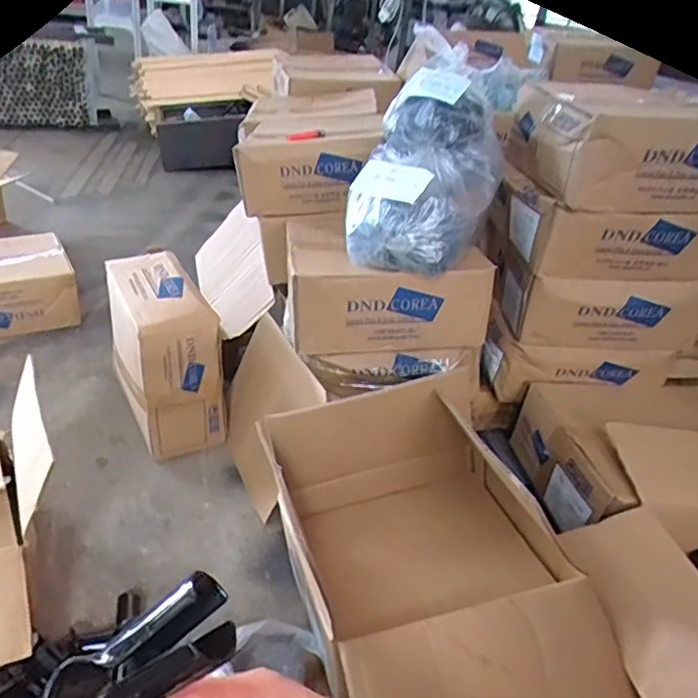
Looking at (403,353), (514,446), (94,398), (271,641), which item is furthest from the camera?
(94,398)

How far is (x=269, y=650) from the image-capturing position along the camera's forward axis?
0.745 m

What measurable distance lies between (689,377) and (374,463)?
25.75 inches

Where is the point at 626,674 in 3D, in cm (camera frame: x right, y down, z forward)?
(29.7, 34.9, 64.0)

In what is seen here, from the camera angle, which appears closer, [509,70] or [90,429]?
[90,429]

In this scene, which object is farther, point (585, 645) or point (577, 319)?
point (577, 319)

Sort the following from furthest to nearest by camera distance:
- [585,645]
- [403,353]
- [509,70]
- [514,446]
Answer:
1. [509,70]
2. [514,446]
3. [403,353]
4. [585,645]

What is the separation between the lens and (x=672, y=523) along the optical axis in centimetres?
83.2

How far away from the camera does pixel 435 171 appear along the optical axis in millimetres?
950

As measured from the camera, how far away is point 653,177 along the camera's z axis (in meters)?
0.858

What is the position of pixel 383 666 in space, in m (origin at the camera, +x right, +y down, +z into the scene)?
(0.037, 0.335, 0.631)

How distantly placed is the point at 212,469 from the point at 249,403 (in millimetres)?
141

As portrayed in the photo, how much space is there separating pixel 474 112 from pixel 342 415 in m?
0.568

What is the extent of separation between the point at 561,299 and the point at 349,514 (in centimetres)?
48.9

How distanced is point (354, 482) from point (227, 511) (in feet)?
0.864

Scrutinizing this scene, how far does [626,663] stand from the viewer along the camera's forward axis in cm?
64.6

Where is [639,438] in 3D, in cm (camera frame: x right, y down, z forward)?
(42.4, 13.0, 87.2)

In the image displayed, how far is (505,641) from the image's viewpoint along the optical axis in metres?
0.657

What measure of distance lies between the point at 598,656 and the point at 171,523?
0.668 metres

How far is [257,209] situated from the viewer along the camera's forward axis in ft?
3.944

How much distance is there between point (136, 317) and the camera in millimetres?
1027

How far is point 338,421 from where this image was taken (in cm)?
87.2

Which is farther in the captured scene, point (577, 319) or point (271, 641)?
point (577, 319)
